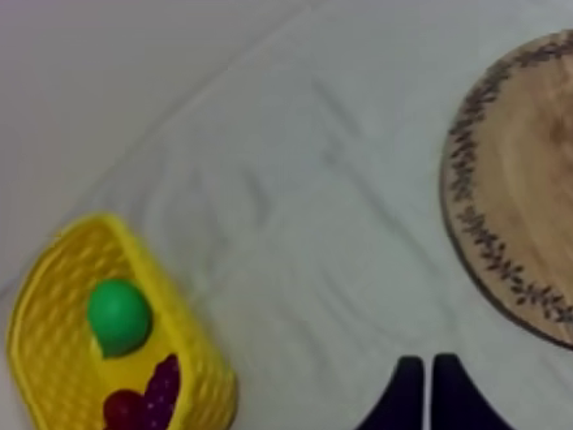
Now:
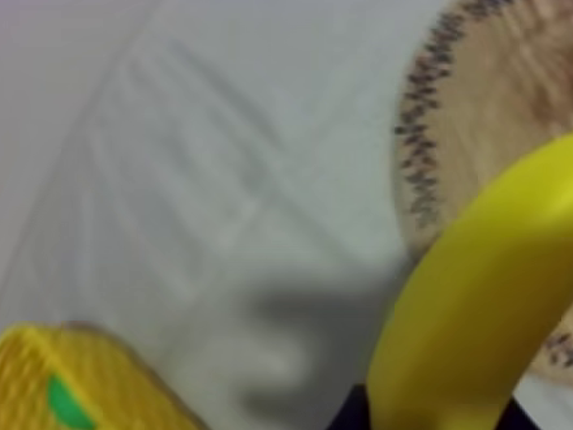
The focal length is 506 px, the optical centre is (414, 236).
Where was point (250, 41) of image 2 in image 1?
[355, 61]
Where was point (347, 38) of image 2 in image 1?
[426, 70]
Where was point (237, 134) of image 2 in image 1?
[330, 122]
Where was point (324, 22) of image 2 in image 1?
[412, 57]
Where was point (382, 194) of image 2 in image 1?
[432, 176]
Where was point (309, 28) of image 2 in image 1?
[400, 59]
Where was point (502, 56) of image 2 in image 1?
[534, 93]
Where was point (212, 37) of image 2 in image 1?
[326, 54]
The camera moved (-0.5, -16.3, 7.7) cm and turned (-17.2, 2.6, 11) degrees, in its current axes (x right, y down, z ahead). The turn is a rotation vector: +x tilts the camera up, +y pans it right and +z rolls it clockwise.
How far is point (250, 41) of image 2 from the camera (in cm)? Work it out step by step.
Match in image 1: (355, 61)
Lens distortion: too large to triangulate
Depth ~ 37.1 cm
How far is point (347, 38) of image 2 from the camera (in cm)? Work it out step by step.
Match in image 1: (426, 70)
Lens distortion: too large to triangulate
Depth ~ 35.5 cm
